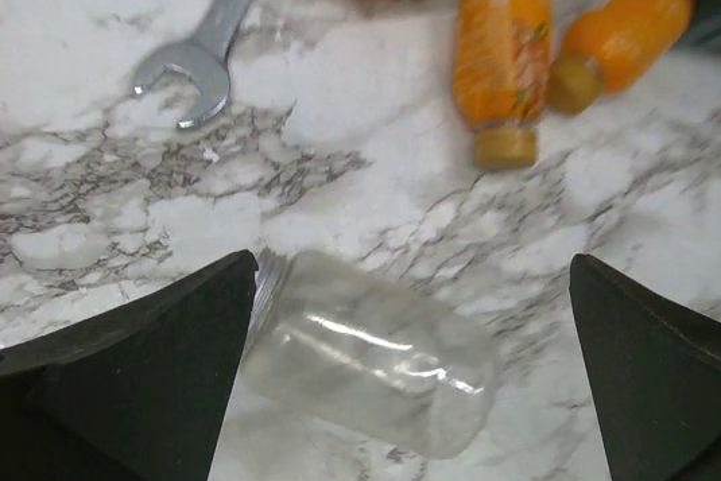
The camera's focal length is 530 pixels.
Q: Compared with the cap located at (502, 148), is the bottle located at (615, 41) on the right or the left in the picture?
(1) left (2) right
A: (2)
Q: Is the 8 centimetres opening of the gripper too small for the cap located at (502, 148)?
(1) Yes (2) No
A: (2)
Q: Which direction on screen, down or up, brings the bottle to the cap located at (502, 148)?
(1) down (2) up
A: (1)
